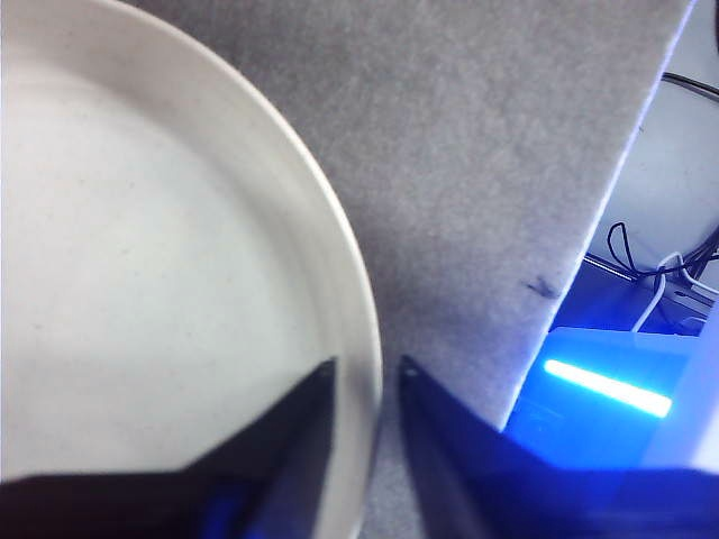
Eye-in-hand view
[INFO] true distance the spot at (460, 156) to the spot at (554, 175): 28 millimeters
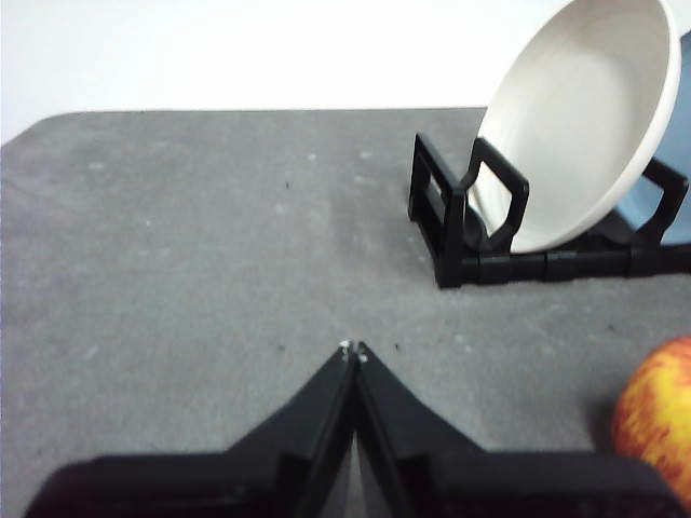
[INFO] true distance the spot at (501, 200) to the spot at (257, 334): 238 millimeters
